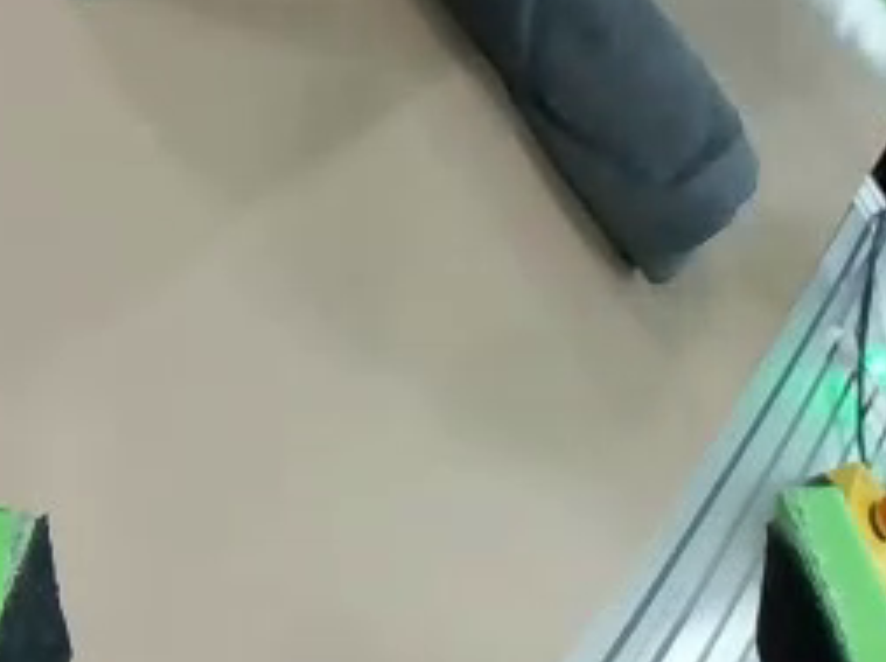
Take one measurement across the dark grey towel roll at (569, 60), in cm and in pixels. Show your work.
Actual size ≈ 7.8 cm
Edge pixels: (512, 100), (653, 2)
Size in the image = √((653 − 512)² + (100 − 2)²) = 172 px
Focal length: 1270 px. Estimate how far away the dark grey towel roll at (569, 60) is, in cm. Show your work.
Distance = focal length × actual size ÷ size in the image = 1270 × 7.8 ÷ 172 = 57.6 cm
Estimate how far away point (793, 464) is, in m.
0.904
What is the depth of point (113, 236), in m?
0.420
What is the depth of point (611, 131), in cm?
55.9
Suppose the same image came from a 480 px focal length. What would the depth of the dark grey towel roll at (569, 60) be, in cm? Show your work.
Distance = focal length × actual size ÷ size in the image = 480 × 7.8 ÷ 172 = 21.8 cm
